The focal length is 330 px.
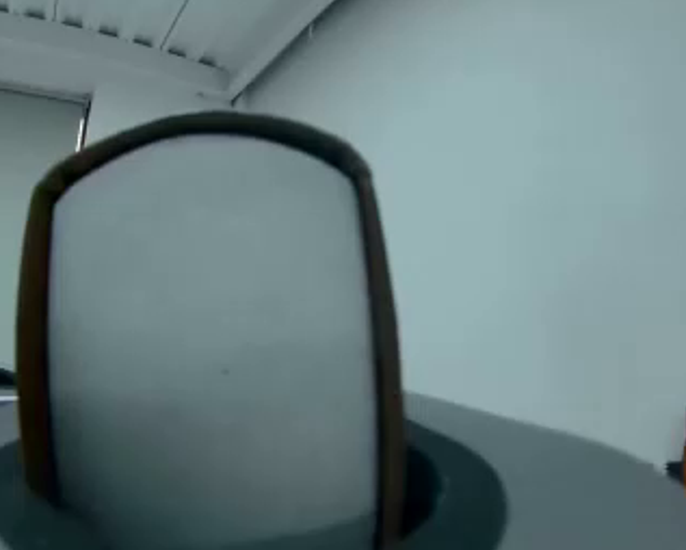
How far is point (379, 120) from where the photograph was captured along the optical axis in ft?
3.799

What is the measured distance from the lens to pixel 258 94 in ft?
5.331

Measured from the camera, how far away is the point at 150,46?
1.250 meters

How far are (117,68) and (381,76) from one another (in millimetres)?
1285

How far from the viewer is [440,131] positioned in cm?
101.3

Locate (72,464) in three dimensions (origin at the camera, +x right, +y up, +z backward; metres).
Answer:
(-0.051, -0.043, -0.049)

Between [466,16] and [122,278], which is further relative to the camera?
[466,16]

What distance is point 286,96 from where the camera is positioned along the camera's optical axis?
4.856 ft

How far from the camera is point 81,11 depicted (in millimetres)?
874

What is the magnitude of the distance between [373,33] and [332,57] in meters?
0.225

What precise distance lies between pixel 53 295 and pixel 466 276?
1024 millimetres

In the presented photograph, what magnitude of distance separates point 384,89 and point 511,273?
76.0 cm

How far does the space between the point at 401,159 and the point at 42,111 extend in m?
1.688

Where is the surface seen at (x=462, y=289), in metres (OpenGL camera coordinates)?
(0.344, -0.045, -0.996)

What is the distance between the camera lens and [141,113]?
1276mm

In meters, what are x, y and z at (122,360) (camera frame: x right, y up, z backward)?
(-0.038, -0.017, -0.050)

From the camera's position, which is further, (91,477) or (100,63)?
(100,63)

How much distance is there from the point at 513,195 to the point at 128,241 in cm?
99.5

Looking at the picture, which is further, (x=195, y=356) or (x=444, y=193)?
(x=444, y=193)

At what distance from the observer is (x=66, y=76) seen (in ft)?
3.329

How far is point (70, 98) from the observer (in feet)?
3.628
